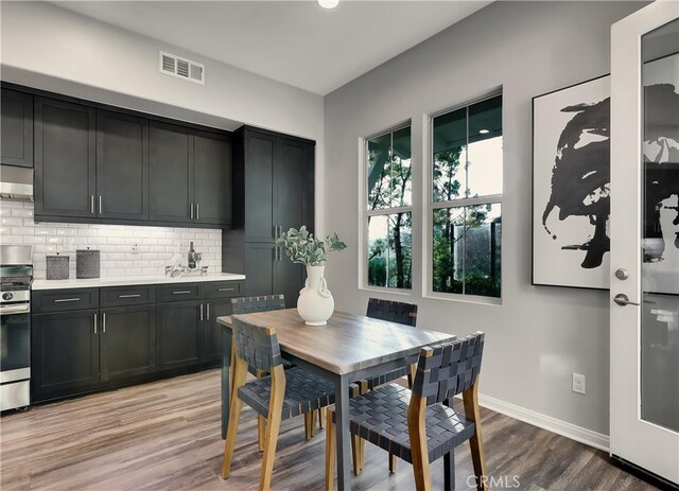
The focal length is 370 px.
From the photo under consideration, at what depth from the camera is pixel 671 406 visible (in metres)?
1.92

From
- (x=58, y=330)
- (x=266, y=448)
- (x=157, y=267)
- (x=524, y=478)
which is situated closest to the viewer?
(x=266, y=448)

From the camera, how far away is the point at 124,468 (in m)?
2.09

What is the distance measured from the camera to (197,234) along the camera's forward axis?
14.3 ft

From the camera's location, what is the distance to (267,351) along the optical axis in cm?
171

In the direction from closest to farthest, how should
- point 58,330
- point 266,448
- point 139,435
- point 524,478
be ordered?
1. point 266,448
2. point 524,478
3. point 139,435
4. point 58,330

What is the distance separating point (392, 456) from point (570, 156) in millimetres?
2200

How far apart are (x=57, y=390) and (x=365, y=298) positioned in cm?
289

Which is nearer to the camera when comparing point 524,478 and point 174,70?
point 524,478

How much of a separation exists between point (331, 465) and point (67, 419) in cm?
222

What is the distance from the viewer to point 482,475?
1.70 meters

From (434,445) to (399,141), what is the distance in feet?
10.1

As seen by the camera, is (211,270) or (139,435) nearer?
(139,435)

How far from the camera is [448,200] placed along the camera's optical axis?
10.9 feet

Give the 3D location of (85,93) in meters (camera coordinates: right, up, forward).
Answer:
(-2.26, 1.35, 3.26)

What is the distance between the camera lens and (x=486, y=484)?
177cm

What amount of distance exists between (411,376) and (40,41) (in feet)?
12.3

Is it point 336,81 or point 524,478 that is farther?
point 336,81

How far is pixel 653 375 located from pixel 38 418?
160 inches

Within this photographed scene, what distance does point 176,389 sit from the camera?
10.8ft

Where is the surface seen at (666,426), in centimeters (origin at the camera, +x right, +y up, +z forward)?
(170, -94, 191)

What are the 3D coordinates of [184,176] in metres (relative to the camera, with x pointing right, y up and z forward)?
(-1.68, 0.74, 3.97)

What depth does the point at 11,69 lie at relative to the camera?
2826 millimetres
